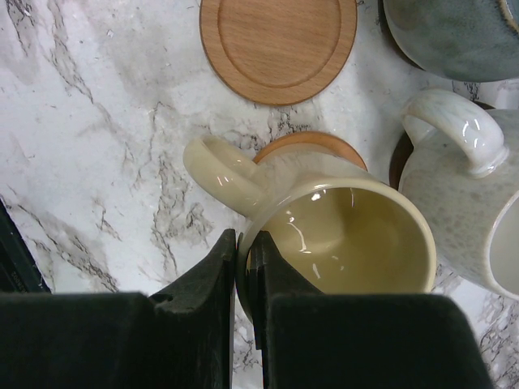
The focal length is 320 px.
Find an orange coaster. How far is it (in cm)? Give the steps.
Pixel: (278, 52)
Edge pixels: (205, 52), (349, 52)
Apparent size = 349 − 205 = 144 px
True size ≈ 8.4 cm
Depth = focal length × true size / apparent size = 320 × 8.4 / 144 = 18.7 cm
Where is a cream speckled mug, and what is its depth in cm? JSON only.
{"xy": [345, 228], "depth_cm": 18.3}
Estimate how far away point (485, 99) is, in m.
0.211
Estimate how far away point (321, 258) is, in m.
0.185
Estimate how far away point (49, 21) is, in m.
0.176
